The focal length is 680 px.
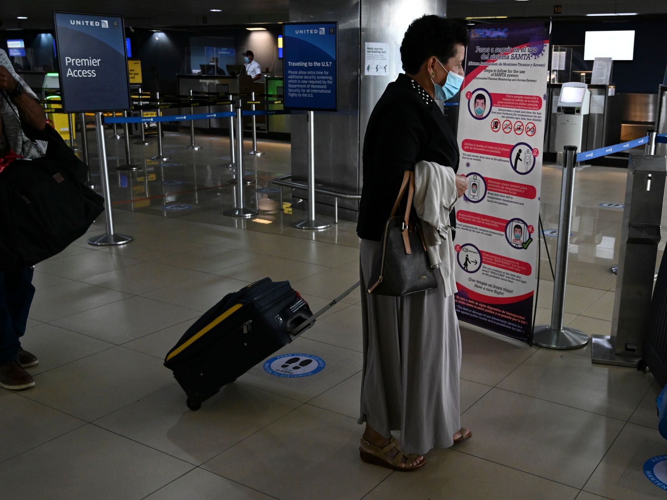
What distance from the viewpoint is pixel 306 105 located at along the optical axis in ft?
22.5

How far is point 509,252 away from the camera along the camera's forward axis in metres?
3.69

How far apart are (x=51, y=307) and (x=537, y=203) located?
10.3ft

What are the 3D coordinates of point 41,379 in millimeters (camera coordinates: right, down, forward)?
(-1415, 636, 3510)

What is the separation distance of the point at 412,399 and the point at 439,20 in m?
1.35

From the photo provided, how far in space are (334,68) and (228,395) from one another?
4141mm

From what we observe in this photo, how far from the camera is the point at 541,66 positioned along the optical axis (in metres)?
3.32

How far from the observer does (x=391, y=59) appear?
275 inches

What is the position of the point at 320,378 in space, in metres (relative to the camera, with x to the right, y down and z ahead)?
(-0.06, 0.65, 3.43)

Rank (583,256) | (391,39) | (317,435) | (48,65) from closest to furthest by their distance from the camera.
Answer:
(317,435) < (583,256) < (391,39) < (48,65)

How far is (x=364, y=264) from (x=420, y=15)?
5.42 metres

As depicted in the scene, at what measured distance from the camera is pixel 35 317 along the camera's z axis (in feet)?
14.4

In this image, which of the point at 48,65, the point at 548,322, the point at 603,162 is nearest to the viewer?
the point at 548,322

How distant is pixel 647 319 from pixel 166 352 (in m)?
2.58

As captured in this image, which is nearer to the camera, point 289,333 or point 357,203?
point 289,333

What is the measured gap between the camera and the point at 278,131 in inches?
628

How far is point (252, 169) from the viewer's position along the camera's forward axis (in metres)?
11.1

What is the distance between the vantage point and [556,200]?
7.98m

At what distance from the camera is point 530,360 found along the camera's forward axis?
3589 mm

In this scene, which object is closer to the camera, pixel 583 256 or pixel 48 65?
pixel 583 256

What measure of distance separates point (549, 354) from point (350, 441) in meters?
1.41

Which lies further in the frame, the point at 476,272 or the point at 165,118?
the point at 165,118

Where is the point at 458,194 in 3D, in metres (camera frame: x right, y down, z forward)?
(0.45, -0.20, 2.41)
